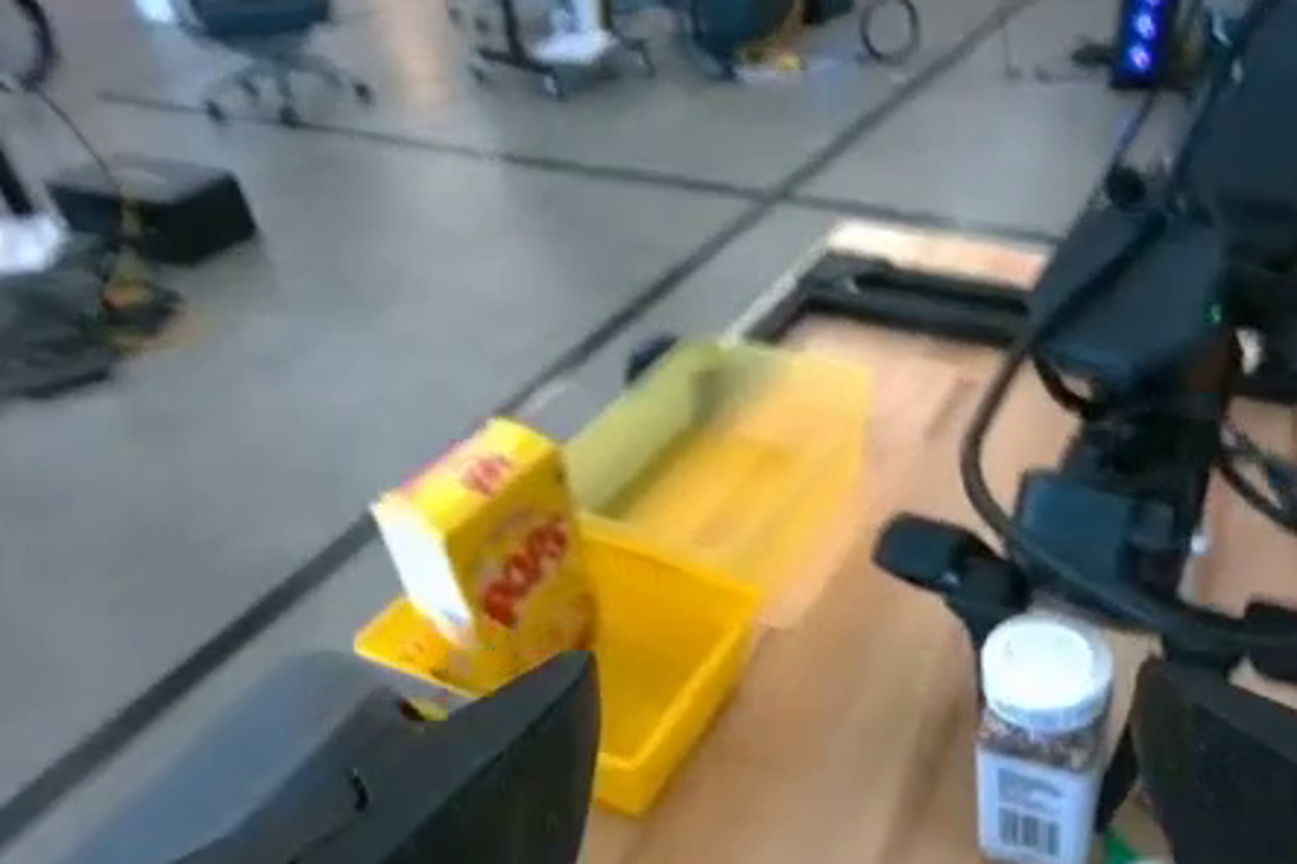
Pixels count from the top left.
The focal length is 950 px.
Width of the white cap at <1046, 663> please. A rough figure will do.
=> About 43mm.
depth from camera for the yellow tray at <674, 607>
A rough figure will do.
=> About 462mm.
From this vantage point, how far off is the white cap at <1046, 663>? A rough figure will do.
=> 325mm, roughly.
